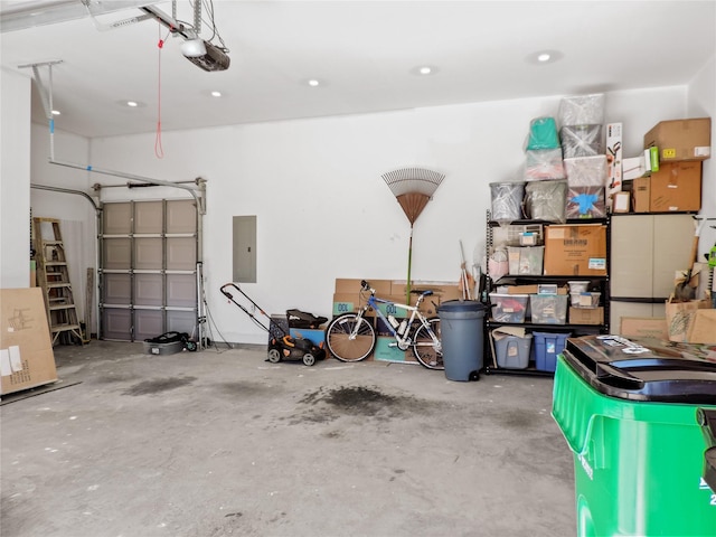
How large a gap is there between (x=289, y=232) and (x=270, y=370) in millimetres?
1923

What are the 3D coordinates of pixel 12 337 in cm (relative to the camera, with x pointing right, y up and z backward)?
(-310, -62, -386)

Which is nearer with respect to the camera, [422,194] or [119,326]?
[422,194]

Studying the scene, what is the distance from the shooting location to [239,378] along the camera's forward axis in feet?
14.8

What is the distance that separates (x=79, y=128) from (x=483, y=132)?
5654 millimetres

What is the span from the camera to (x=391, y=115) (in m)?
5.43

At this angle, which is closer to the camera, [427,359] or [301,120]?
[427,359]

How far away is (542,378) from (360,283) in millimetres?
2335

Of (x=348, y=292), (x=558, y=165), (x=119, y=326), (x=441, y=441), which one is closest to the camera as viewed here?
(x=441, y=441)

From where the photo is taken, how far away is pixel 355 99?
5020 mm

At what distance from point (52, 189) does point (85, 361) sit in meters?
2.62

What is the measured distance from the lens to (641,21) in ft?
10.9

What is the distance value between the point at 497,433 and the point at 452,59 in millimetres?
3262

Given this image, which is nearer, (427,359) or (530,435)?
(530,435)

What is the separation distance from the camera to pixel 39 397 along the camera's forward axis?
12.7ft

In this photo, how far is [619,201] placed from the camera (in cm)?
430

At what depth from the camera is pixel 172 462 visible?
8.64 feet

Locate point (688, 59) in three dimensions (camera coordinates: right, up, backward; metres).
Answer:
(3.04, 1.92, -3.95)

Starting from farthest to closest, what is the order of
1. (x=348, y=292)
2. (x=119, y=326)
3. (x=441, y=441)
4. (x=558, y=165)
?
(x=119, y=326) → (x=348, y=292) → (x=558, y=165) → (x=441, y=441)

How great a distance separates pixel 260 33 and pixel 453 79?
203cm

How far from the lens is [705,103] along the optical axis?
4051mm

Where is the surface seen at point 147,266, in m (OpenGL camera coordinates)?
(-3.17, 0.03, -6.47)

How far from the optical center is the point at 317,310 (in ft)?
18.8
